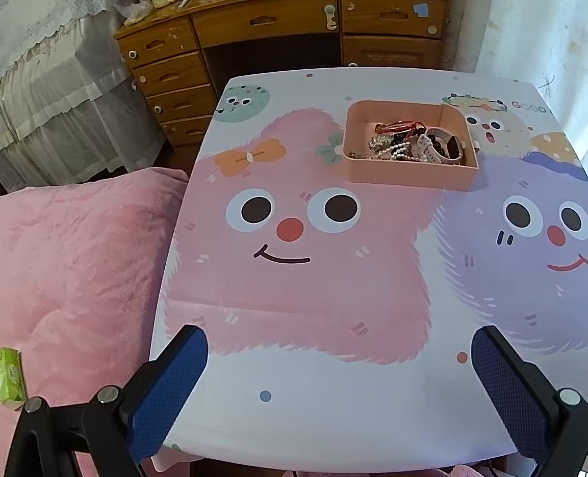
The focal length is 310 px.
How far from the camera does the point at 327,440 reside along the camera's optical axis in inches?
10.67

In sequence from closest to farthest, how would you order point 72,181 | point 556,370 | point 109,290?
1. point 556,370
2. point 109,290
3. point 72,181

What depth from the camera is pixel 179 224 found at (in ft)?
1.420

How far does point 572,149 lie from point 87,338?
3.280ft

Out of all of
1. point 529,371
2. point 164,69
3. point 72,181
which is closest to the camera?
point 529,371

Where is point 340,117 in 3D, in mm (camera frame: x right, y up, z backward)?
(73, 199, -484)

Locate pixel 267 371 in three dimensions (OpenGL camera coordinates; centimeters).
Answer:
(-3.2, -14.3, -31.7)

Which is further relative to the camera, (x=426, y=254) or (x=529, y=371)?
(x=426, y=254)

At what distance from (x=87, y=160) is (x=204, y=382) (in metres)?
1.509

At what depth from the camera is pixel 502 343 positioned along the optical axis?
0.083m

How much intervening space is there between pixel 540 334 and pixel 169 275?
47.2cm

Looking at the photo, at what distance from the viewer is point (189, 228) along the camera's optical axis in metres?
0.425

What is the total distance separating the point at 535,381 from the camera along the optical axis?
6.3 cm

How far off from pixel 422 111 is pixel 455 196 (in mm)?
147

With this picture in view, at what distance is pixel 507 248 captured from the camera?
328 millimetres

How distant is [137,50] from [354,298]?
1.187 m

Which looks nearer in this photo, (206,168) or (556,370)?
(556,370)

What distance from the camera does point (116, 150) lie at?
1.242 metres

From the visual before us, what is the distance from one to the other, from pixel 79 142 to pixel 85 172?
0.704ft

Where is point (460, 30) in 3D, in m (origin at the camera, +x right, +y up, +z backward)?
(0.452, 0.605, -0.660)

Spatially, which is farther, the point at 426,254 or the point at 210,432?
the point at 426,254

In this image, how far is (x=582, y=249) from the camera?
0.984 feet

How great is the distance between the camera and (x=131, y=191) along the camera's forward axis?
668 mm
